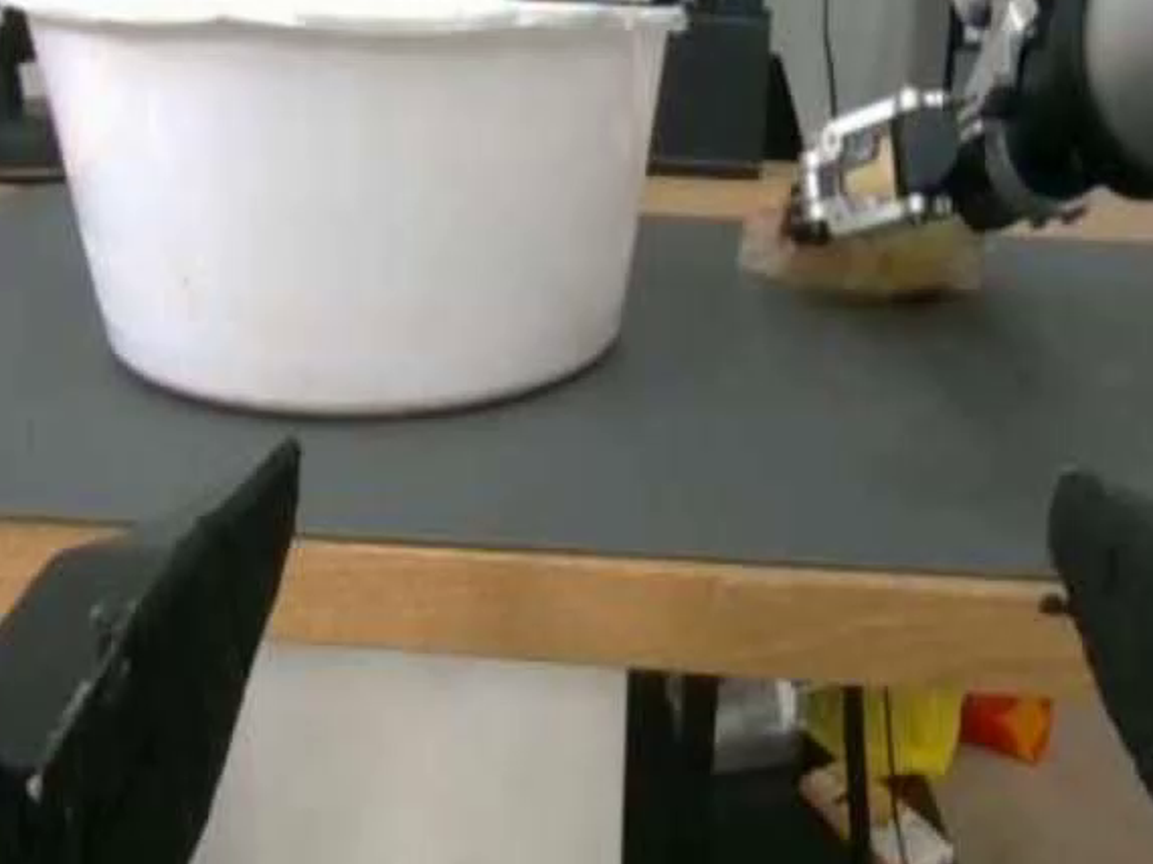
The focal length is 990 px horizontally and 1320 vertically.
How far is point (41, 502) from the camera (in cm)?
27.4
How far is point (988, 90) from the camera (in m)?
0.366
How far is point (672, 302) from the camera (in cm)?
46.0
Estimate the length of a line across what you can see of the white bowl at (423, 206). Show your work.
Actual span ≈ 18.6 cm
Edges: (71, 191), (635, 215)
Span in the image = √((635 − 71)² + (215 − 191)²) = 565 px
